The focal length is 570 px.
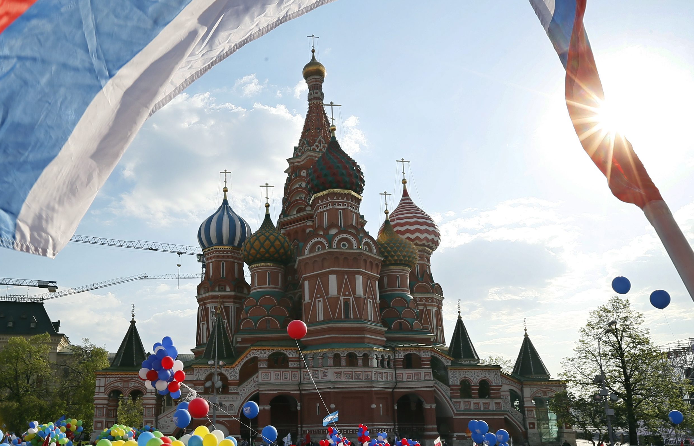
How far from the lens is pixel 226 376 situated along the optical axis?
35.6 meters

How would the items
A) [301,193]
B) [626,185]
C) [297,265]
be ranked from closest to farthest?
[626,185], [297,265], [301,193]

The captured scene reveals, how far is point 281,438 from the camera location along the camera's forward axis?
3618 cm

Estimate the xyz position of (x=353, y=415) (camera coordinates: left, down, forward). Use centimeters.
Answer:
(-38, 1162, 3321)

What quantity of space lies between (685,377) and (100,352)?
1680 inches

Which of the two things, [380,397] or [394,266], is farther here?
[394,266]

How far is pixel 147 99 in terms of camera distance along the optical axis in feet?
12.3

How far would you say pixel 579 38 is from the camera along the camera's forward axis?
11.0 feet

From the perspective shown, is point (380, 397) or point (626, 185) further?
point (380, 397)

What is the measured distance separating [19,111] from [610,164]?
318cm

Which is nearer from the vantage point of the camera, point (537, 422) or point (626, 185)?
point (626, 185)

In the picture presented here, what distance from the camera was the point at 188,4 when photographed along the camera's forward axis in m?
3.79

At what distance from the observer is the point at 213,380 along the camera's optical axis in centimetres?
3262

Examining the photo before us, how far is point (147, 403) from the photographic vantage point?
3587 centimetres

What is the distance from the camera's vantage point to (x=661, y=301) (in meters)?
6.76

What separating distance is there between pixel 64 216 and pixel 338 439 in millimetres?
19718

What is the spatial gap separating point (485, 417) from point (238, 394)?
1645 centimetres

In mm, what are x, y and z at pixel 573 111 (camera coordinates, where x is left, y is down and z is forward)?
(-1263, -607, 3420)

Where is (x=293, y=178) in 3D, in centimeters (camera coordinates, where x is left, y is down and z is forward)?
(466, -359, 4839)

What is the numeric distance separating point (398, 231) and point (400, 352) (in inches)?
604

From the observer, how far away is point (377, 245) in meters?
44.2

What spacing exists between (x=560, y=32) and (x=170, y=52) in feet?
8.02

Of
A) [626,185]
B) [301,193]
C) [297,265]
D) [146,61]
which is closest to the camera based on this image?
[626,185]
